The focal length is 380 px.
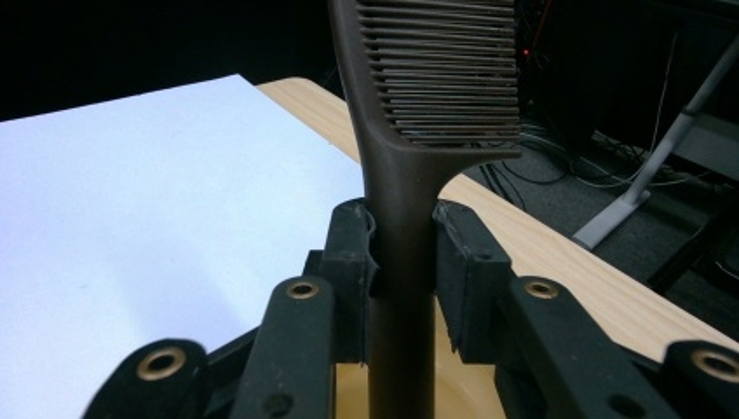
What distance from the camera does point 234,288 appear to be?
244 mm

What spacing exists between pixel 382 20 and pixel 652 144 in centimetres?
169.0

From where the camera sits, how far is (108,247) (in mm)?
262

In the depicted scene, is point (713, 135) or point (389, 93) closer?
point (389, 93)

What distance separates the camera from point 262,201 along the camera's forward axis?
0.311 meters

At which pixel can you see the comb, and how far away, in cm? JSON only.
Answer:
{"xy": [410, 175], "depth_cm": 9.5}

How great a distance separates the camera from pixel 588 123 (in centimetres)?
140.0

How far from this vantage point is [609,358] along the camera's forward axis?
0.054 m

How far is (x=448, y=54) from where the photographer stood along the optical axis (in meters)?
0.098

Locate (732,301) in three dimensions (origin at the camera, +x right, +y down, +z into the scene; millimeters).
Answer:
(1120, 279, 1155)

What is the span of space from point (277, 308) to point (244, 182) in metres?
0.280

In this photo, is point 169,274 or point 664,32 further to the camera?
point 664,32

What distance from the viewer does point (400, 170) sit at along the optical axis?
95mm

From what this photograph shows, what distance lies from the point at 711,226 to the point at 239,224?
864mm

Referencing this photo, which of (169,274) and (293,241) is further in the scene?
(293,241)

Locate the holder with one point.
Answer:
(454, 386)

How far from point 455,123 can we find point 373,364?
69 mm

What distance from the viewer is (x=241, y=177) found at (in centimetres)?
33.3

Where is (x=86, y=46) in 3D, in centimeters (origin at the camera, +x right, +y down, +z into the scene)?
(-50.1, -29.1, 66.7)
